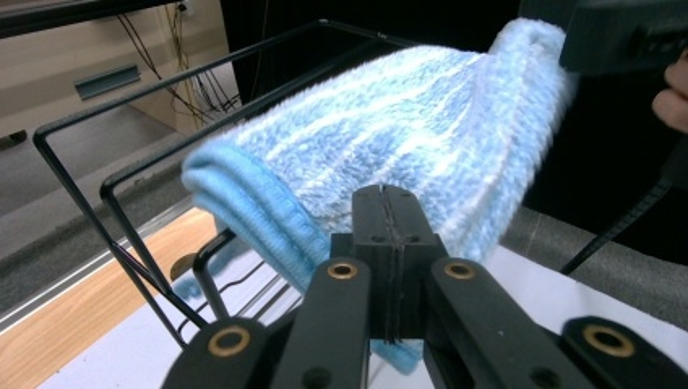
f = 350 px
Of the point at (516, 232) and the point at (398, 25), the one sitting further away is the point at (516, 232).
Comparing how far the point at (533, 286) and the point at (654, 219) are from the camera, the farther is the point at (654, 219).
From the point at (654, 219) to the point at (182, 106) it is 1842mm.
